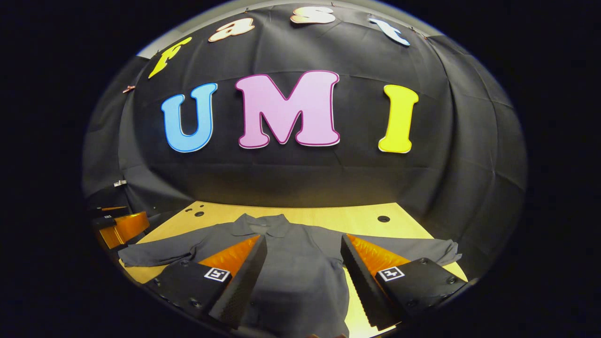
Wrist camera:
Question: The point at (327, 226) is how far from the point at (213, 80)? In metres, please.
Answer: Somewhere around 0.862 m.

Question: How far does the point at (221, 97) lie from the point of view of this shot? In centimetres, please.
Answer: Depth: 47.6 cm.

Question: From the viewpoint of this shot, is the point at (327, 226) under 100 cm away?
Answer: Yes.

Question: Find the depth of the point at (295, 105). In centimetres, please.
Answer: 50.3 cm or so.

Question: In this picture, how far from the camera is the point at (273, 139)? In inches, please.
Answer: 22.5 in, roughly.

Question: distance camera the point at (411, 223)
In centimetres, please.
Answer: It's roughly 53.8 cm from the lens.

